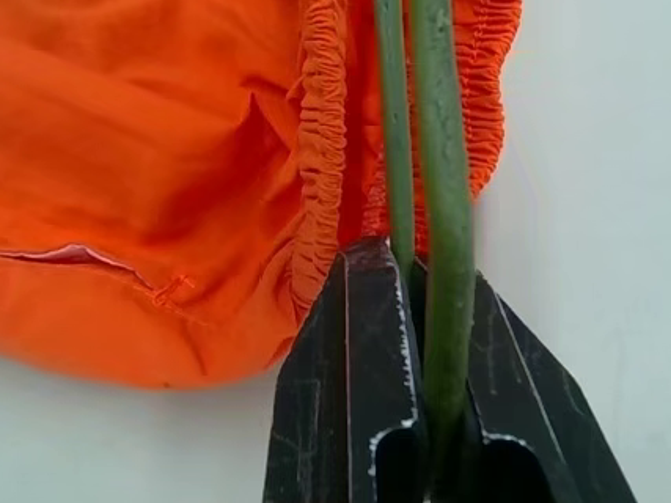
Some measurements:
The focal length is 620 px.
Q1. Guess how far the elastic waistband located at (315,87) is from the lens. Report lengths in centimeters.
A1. 9.8 centimeters

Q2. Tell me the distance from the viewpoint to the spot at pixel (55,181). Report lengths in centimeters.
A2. 13.2 centimeters

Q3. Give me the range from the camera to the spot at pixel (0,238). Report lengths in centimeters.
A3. 12.9 centimeters

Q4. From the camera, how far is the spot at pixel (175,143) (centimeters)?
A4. 12.6 centimeters

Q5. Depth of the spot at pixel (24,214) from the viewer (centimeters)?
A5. 13.2 centimeters

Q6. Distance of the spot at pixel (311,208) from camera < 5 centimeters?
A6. no

